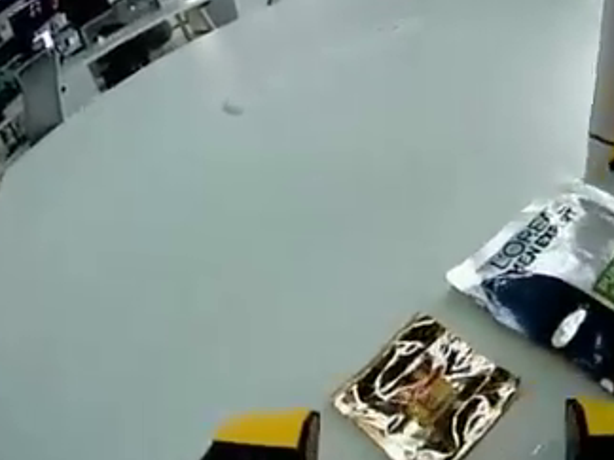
The camera's distance to the spot at pixel column 222, row 74 comes out to 59 centimeters.
The camera's distance to the gold sachet at column 425, row 398 comes out to 16 centimeters.
The camera's distance to the spot at pixel column 383, row 237 comes out to 24 centimeters.
The camera's distance to the spot at pixel column 198, row 72 comes out to 65 centimeters.
The camera's distance to the spot at pixel column 150, row 36 comes out to 279 centimeters.
